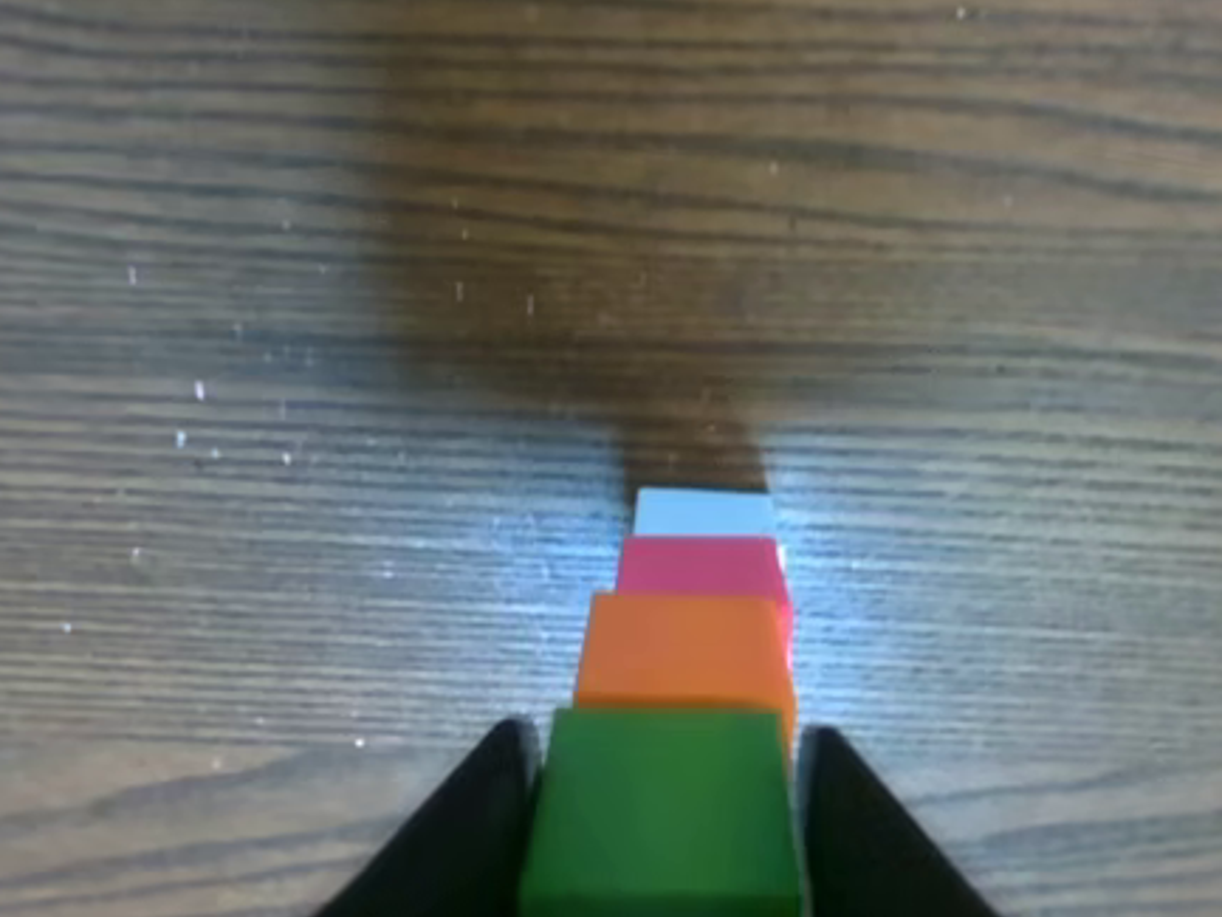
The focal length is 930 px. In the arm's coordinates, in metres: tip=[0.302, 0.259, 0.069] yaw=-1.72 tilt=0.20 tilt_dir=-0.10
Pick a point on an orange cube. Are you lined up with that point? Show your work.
Orange cube: at (678, 650)
Spot straight below the gripper: (667, 770)
Offset right in the image ~ 0.001 m
Offset up in the image ~ 0.006 m
Image right, in the arm's axes = (cos(yaw), sin(yaw)) = (cos(-1.72), sin(-1.72)) = (-0.149, -0.989)
Image up, in the arm's axes = (-sin(yaw), cos(yaw)) = (0.989, -0.149)
Move = offset right * image right + offset up * image up = 0.001 * (-0.149, -0.989) + 0.006 * (0.989, -0.149) = (0.006, -0.002) m
Target = tip + move = (0.302, 0.259) + (0.006, -0.002) = (0.308, 0.257) m
Distance to move = sqrt(0.006**2 + (-0.002)**2) = 0.006 m
Lined up (within 0.02 m)? 0.006 < 0.02, so yes
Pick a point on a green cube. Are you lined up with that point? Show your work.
Green cube: at (658, 890)
Spot straight below the gripper: (667, 770)
Offset right in the image ~ 0.000 m
Offset up in the image ~ 0.007 m, ignoring height (the point only appears below the landing spot because of the viewpoint)
Image right, in the arm's axes = (cos(yaw), sin(yaw)) = (cos(-1.72), sin(-1.72)) = (-0.149, -0.989)
Image up, in the arm's axes = (-sin(yaw), cos(yaw)) = (0.989, -0.149)
Move = offset right * image right + offset up * image up = 0.000 * (-0.149, -0.989) + 0.007 * (0.989, -0.149) = (0.007, -0.001) m
Target = tip + move = (0.302, 0.259) + (0.007, -0.001) = (0.309, 0.258) m
Distance to move = sqrt(0.007**2 + (-0.001)**2) = 0.007 m
Lined up (within 0.02 m)? 0.007 < 0.02, so yes
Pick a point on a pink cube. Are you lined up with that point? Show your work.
Pink cube: at (698, 565)
Spot straight below the gripper: (667, 770)
Offset right in the image ~ 0.003 m
Offset up in the image ~ 0.005 m
Image right, in the arm's axes = (cos(yaw), sin(yaw)) = (cos(-1.72), sin(-1.72)) = (-0.149, -0.989)
Image up, in the arm's axes = (-sin(yaw), cos(yaw)) = (0.989, -0.149)
Move = offset right * image right + offset up * image up = 0.003 * (-0.149, -0.989) + 0.005 * (0.989, -0.149) = (0.004, -0.004) m
Target = tip + move = (0.302, 0.259) + (0.004, -0.004) = (0.306, 0.255) m
Distance to move = sqrt(0.004**2 + (-0.004)**2) = 0.006 m
Lined up (within 0.02 m)? 0.006 < 0.02, so yes
